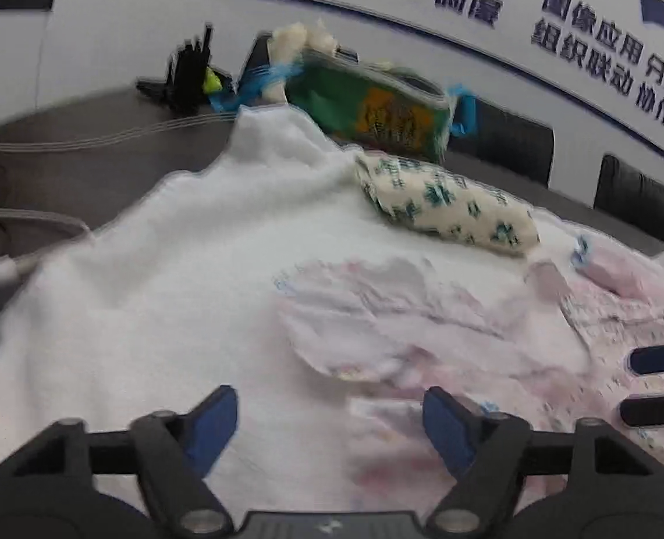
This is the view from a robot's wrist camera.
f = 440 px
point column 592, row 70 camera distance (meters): 2.26
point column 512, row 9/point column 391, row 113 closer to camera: point column 391, row 113
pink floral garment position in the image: column 419, row 314
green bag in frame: yep
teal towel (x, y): can't see any teal towel
